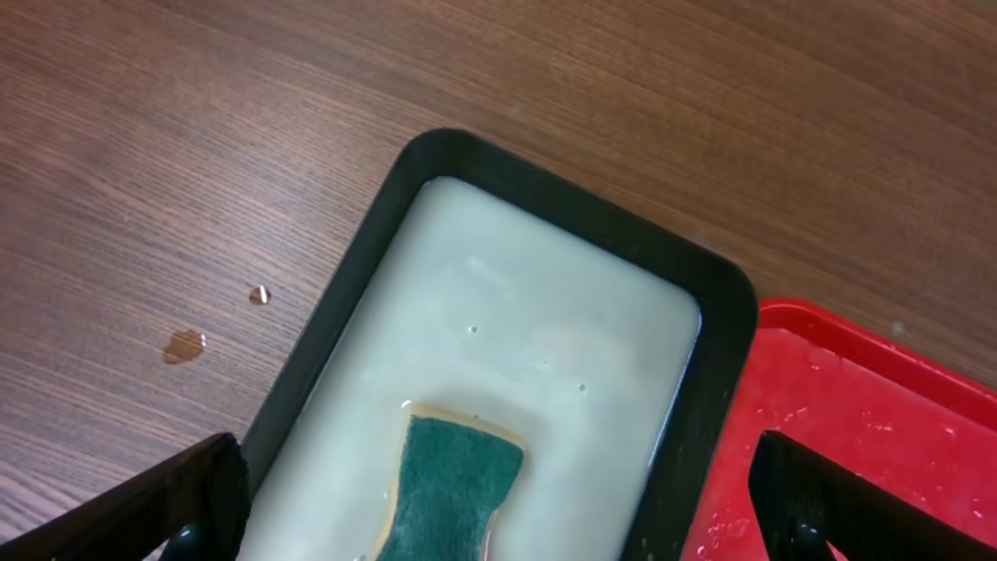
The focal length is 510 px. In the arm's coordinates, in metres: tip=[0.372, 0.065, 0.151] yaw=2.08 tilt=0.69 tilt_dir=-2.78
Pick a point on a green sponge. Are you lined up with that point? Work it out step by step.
Green sponge: at (461, 458)
Going straight down, the gripper lands at: (458, 421)
Error right in the image: about 0.003 m
Error up in the image: about -0.018 m
Image right, in the arm's axes = (cos(yaw), sin(yaw)) = (cos(2.08), sin(2.08)) = (-0.487, 0.873)
Image up, in the arm's axes = (-sin(yaw), cos(yaw)) = (-0.873, -0.487)
Move = error right * image right + error up * image up = 0.003 * (-0.487, 0.873) + (-0.018) * (-0.873, -0.487) = (0.014, 0.011) m
Goal = tip + move = (0.372, 0.065) + (0.014, 0.011) = (0.386, 0.076) m
Length of the move = sqrt(0.014^2 + 0.011^2) = 0.018 m
Lined up (within 0.02 m)? 0.018 < 0.02, so yes
